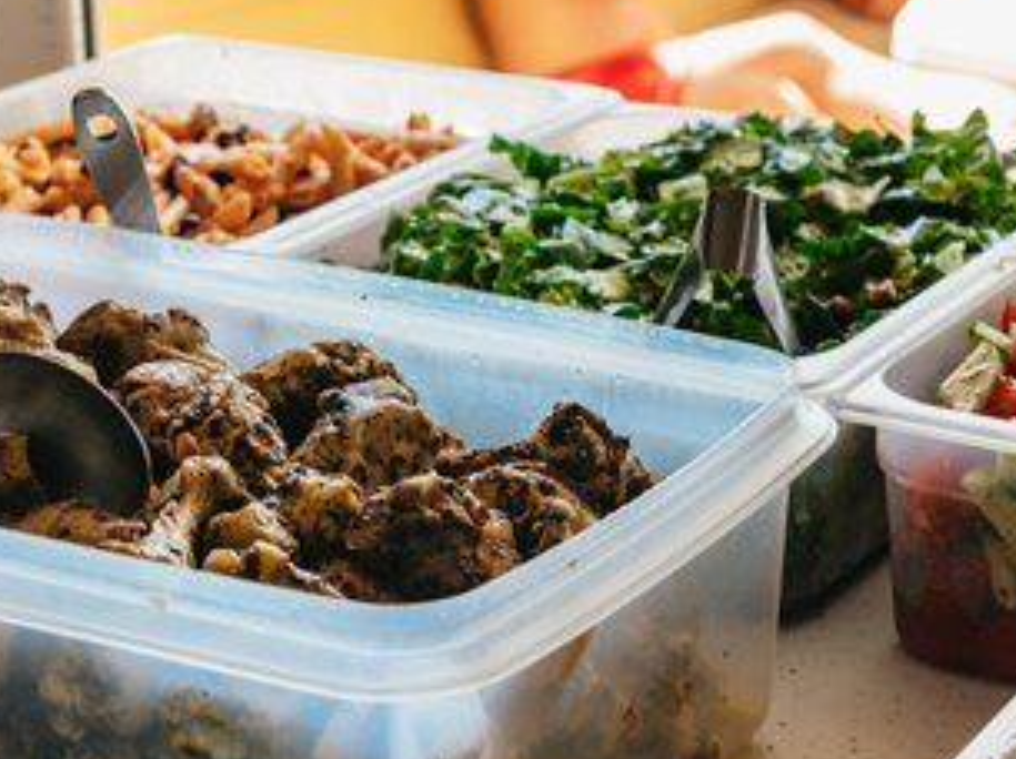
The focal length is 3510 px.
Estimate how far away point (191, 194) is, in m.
1.511
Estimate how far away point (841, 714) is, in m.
1.180
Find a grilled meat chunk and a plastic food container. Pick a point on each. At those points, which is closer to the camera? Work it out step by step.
Grilled meat chunk: at (571, 457), depth: about 109.1 cm
Plastic food container: at (184, 670), depth: about 98.6 cm
Depths: 98.6 < 109.1
Closer to the camera: plastic food container
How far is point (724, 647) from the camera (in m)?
1.102
